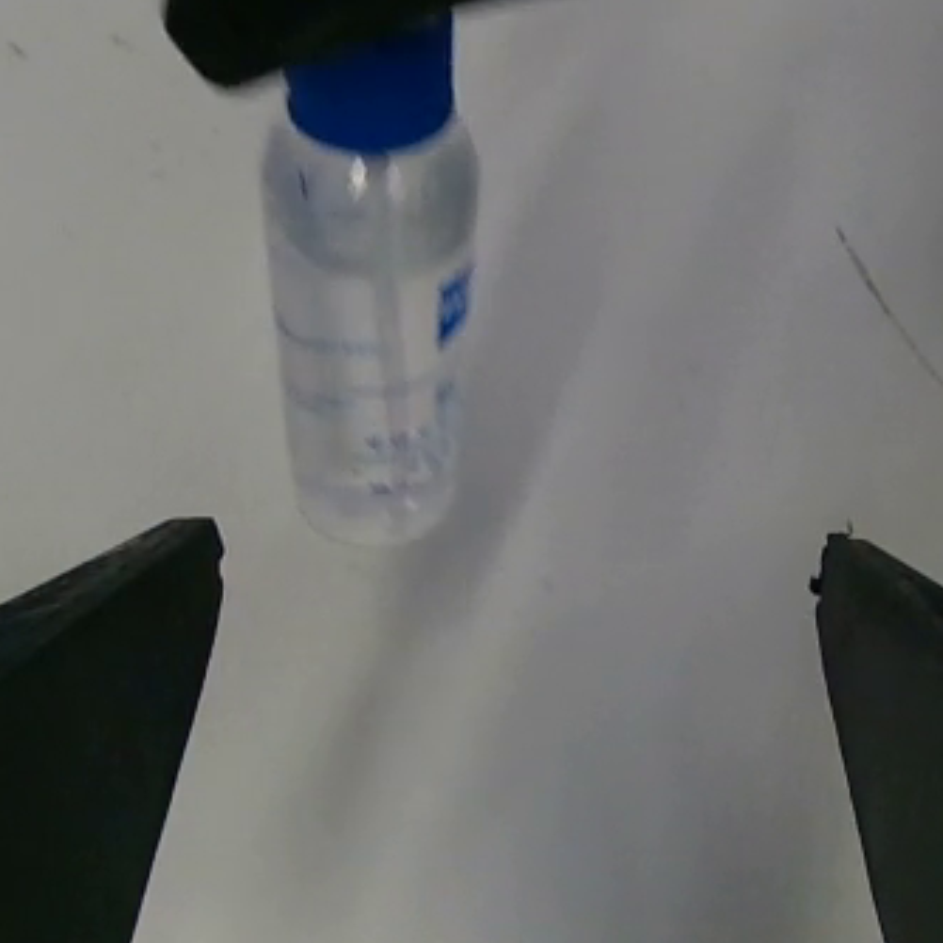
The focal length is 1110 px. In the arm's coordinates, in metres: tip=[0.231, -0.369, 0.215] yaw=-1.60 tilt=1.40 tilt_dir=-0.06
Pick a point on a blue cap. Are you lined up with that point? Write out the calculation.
Blue cap: pixel (382, 94)
Where the gripper would land if lowered straight down: (418, 823)
Gap right in the picture ~ -0.022 m
Gap up in the picture ~ 0.048 m
Picture right, in the arm's axes = (cos(yaw), sin(yaw)) = (cos(-1.60), sin(-1.60)) = (-0.029, -1.000)
Picture up, in the arm's axes = (-sin(yaw), cos(yaw)) = (1.000, -0.029)
Move = gap right * picture right + gap up * picture up = -0.022 * (-0.029, -1.000) + 0.048 * (1.000, -0.029) = (0.049, 0.021) m
Goal = tip + move = (0.231, -0.369) + (0.049, 0.021) = (0.280, -0.348) m
Distance to move = sqrt(0.049**2 + 0.021**2) = 0.053 m
Lined up (within 0.02 m)? 0.053 >= 0.02, so no
